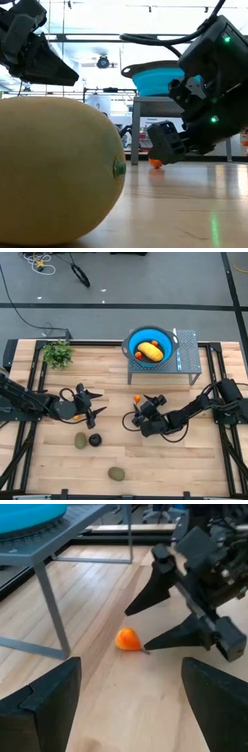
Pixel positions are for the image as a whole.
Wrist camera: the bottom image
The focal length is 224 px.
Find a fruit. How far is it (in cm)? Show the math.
Position in the image: (129, 639)
Edges: (131, 650), (134, 630)
Apparent size = √((134 − 131)² + (650 − 630)²) = 20 px
Real size ≈ 2.7 cm
Depth = focal length × real size ÷ apparent size = 224 × 2.7 ÷ 20 = 30.2 cm
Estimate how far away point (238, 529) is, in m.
0.54
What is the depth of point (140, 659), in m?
0.30
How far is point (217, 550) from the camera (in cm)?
21.6
